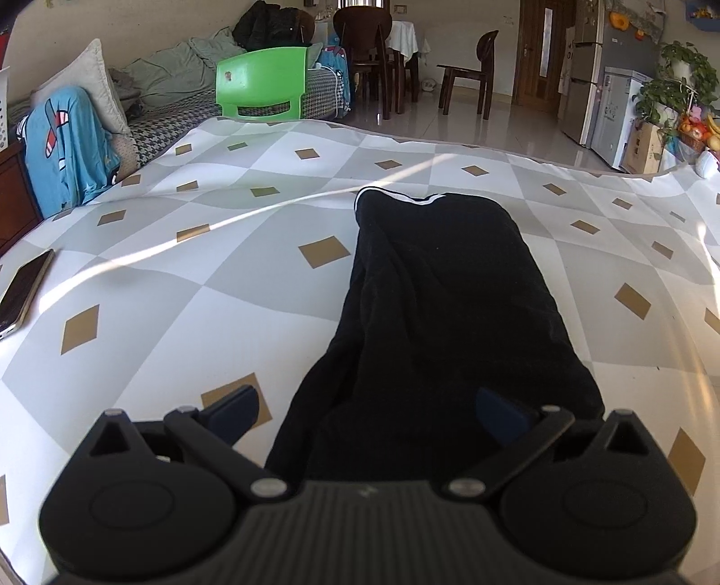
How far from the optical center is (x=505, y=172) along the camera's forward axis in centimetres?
60.8

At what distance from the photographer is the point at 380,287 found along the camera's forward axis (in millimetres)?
240

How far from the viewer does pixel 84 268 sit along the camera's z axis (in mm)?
281

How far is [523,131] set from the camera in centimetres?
222.6

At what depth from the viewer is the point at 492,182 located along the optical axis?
1.847 feet

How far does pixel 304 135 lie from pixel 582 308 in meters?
0.691

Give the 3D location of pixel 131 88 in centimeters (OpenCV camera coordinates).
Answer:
(-87.5, -82.6, 80.3)

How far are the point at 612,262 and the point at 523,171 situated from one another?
378 millimetres

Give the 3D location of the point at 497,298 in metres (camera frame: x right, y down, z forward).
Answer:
(0.101, -0.010, 0.247)

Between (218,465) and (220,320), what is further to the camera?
(220,320)

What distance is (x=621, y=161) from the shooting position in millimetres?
1593

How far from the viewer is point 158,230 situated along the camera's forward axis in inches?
14.63

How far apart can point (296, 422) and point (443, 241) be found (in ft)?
0.675

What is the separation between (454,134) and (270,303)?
2082 mm

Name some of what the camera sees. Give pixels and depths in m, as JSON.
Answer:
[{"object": "patterned table", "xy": [189, 315], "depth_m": 0.257}]

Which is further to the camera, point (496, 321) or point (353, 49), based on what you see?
point (353, 49)

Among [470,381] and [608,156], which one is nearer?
[470,381]

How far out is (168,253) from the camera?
0.318 m
